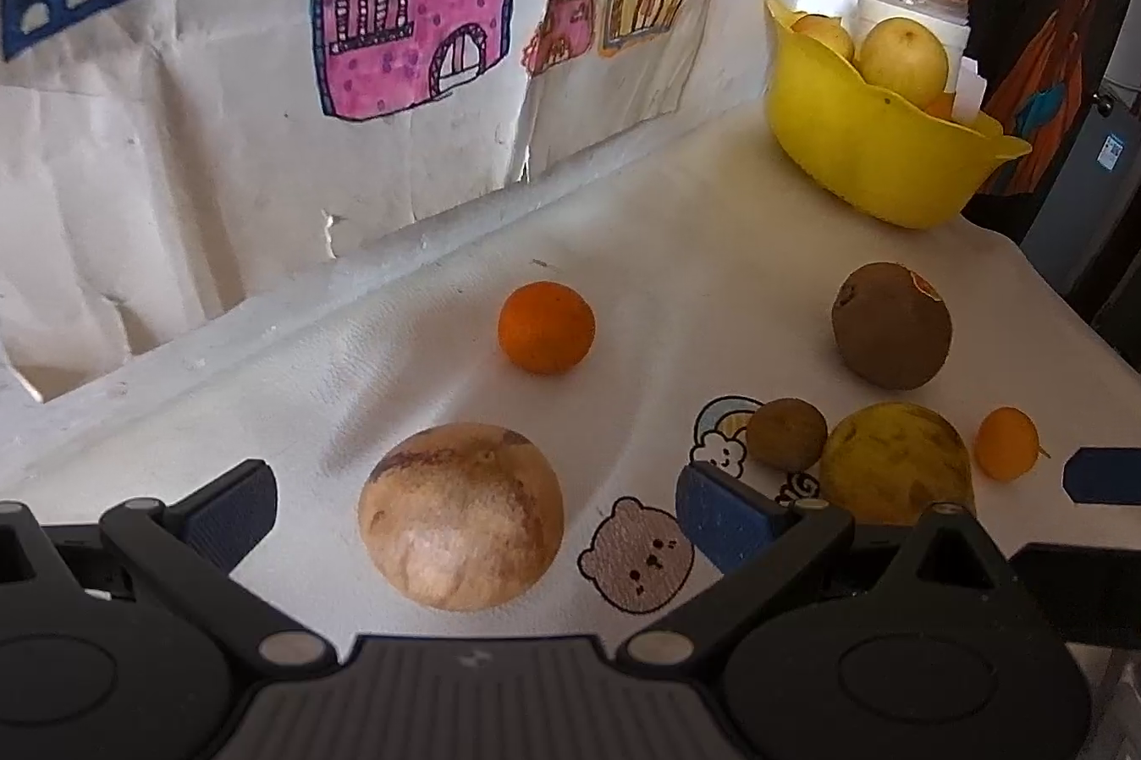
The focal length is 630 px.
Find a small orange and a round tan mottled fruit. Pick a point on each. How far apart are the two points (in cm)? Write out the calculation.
Small orange: pixel (546, 327), depth ~ 21.0 cm
Round tan mottled fruit: pixel (460, 517), depth ~ 13.5 cm
Difference in the image plane ~ 4.9 cm
Depth difference = 21.0 - 13.5 = 7.5 cm
Total distance = sqrt(difference in the image plane**2 + depth difference**2) = sqrt(4.9**2 + 7.5**2) = 9.0 cm
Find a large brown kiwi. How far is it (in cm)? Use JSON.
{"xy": [892, 324], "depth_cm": 22.5}
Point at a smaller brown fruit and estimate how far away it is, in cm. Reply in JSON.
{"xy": [785, 435], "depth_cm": 19.5}
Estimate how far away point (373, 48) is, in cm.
16.5
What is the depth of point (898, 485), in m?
0.15
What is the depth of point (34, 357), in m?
0.11
